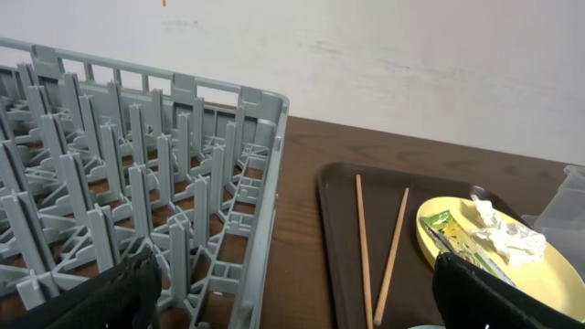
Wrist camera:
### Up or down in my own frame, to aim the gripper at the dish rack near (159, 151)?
down

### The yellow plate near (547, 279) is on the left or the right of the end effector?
right

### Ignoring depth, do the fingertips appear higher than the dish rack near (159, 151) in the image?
no

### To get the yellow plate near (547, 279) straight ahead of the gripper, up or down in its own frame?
down

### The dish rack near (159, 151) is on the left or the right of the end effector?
left

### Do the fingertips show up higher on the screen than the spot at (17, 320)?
yes

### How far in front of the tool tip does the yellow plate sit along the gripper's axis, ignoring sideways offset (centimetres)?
roughly 17.9 cm

